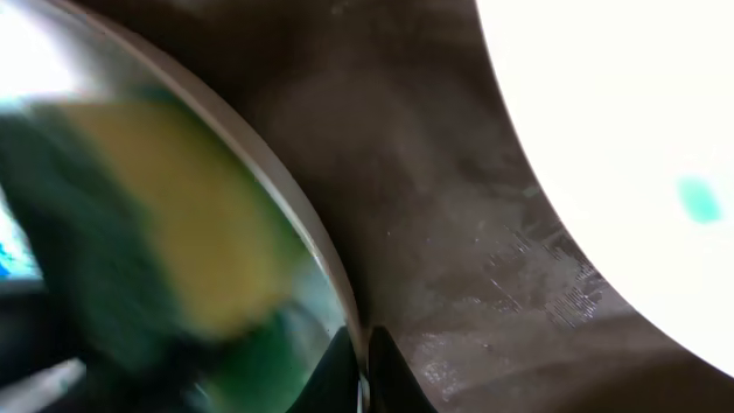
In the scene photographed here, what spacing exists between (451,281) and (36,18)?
0.356 ft

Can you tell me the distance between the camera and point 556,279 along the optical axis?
0.083 m

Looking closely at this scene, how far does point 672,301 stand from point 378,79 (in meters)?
0.061

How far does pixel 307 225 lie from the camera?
0.088m

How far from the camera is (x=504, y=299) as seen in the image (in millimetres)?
89

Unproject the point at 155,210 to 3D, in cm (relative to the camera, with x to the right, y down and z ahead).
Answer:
(-5.2, 0.1, 9.2)

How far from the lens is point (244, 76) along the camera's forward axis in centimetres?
8.0

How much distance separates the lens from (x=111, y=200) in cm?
9.2

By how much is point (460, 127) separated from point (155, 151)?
0.220 ft

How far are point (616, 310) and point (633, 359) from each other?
0.015m

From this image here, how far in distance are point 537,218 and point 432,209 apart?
0.070 ft

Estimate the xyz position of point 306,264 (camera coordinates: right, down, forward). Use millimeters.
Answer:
(-15, 14, 93)

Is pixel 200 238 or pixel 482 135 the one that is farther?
pixel 200 238

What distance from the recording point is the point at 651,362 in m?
0.086

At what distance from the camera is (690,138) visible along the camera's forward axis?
0.057 metres

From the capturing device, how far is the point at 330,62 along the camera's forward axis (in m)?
0.074

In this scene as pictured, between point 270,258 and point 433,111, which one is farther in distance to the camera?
point 270,258

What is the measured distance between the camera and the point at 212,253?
0.095 meters

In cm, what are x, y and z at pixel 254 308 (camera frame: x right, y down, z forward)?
(-3.0, 2.7, 10.0)

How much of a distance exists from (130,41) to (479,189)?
79 mm
